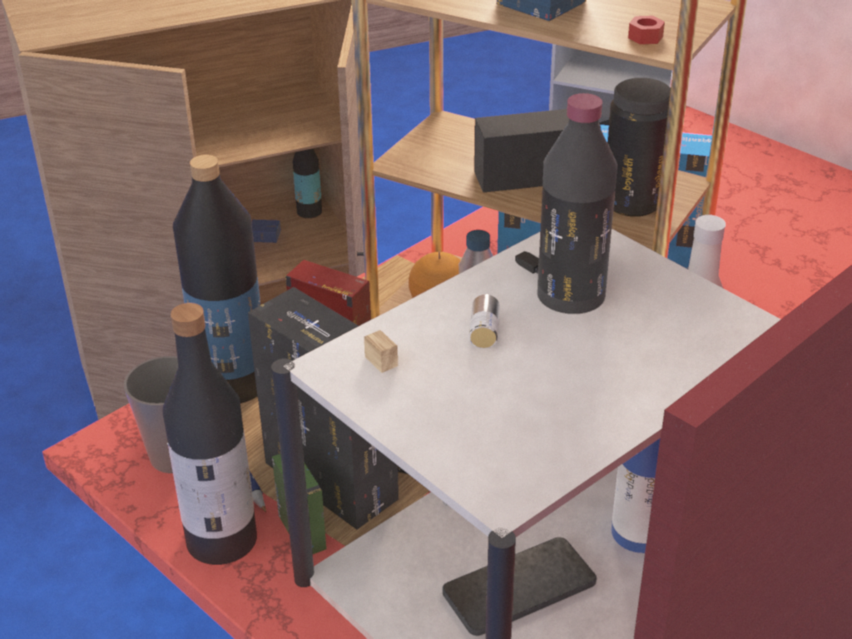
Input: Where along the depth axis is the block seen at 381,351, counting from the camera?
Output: 3.7 feet
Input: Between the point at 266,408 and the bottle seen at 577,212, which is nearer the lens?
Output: the bottle seen at 577,212
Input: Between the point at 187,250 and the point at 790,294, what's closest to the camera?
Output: the point at 187,250
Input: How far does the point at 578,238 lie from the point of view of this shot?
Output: 3.8 feet
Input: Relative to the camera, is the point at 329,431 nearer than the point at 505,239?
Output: yes
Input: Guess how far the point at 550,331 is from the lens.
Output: 3.9 feet
